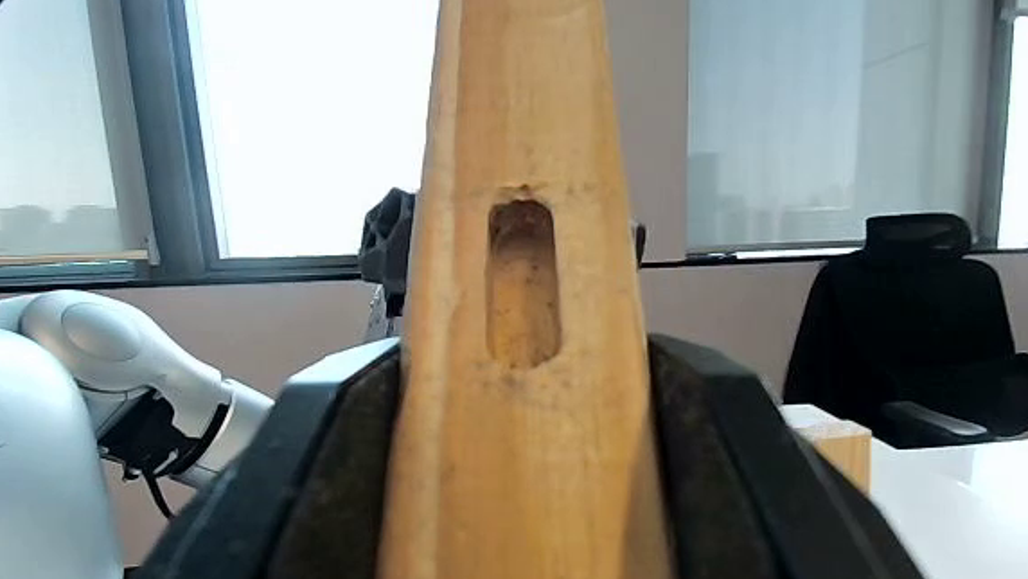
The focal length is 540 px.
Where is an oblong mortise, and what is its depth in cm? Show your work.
Pixel: (525, 337)
Edges: (487, 284), (558, 284)
Size in pixels = 558 - 487 = 71 px
True size ≈ 1.2 cm
Depth = focal length · true size / size in pixels = 540 · 1.2 / 71 = 9.1 cm
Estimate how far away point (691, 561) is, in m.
0.07
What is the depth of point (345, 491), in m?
0.07
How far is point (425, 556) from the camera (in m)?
0.07
